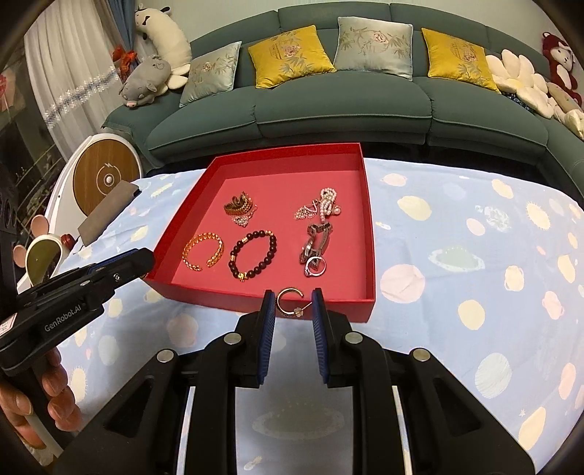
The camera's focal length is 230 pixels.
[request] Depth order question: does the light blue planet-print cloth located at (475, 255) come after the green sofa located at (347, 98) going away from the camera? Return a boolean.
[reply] false
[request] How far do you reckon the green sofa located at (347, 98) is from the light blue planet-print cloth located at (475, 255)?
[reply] 73.7 centimeters
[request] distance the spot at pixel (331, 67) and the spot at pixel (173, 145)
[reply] 91.3 centimeters
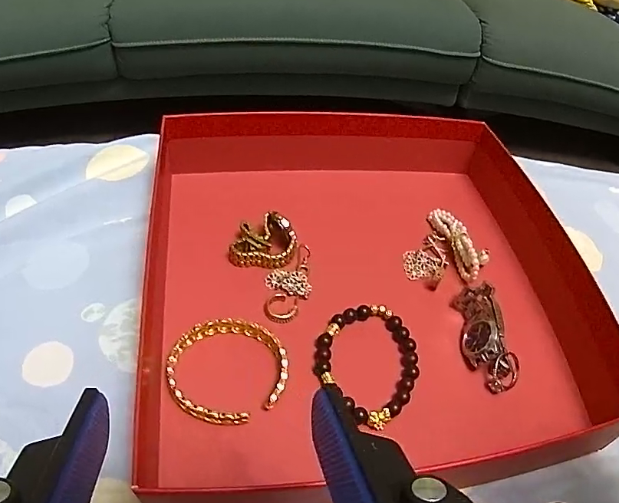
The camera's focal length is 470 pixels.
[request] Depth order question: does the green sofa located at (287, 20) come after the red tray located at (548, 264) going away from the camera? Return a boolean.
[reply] true
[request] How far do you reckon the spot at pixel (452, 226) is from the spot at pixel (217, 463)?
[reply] 20.8 centimeters
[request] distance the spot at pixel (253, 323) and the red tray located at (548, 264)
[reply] 18.9 centimeters
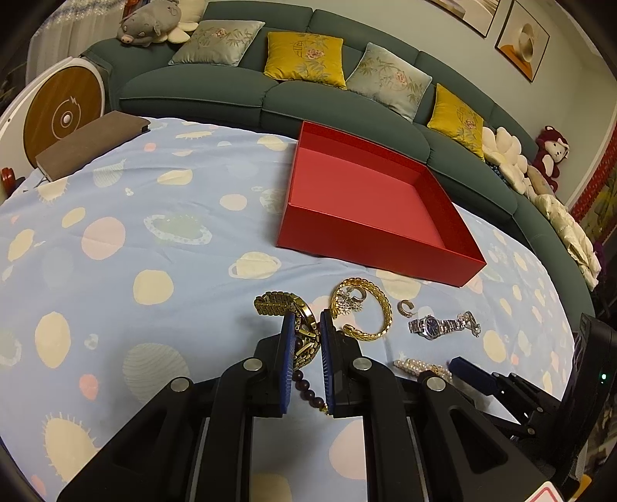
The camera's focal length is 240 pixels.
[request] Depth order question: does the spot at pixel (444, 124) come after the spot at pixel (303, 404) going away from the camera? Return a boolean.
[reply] true
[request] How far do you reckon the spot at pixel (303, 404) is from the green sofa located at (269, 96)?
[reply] 93.6 centimeters
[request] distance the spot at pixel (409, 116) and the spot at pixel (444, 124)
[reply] 21.6 centimeters
